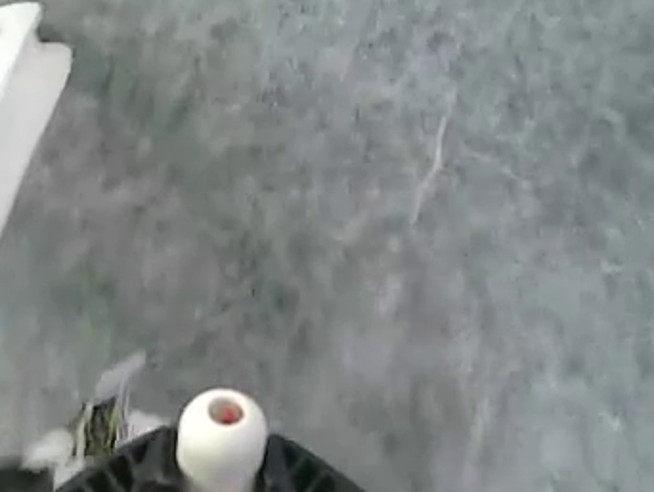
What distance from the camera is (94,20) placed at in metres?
0.282

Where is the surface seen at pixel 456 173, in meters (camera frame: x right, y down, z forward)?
(0.038, -0.021, 0.260)

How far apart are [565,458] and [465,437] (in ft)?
0.094

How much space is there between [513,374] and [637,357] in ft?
0.113

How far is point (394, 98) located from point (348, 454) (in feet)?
0.357

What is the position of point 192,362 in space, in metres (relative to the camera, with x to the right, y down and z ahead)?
(-0.043, 0.037, 0.271)

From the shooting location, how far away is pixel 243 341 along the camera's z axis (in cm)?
26.9

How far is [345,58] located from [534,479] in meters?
0.137

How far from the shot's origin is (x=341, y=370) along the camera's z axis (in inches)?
10.37

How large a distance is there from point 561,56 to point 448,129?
0.121ft

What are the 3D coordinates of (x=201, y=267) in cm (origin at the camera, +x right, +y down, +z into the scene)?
(-4.0, 0.7, 27.2)

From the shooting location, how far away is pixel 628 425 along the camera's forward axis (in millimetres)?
250

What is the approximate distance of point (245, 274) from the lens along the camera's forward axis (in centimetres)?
27.0

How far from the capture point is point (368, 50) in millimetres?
267

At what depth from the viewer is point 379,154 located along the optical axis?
0.265 metres

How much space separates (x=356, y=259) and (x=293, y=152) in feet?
0.126

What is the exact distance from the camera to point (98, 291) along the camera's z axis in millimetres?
278

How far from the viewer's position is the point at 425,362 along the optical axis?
0.851 ft
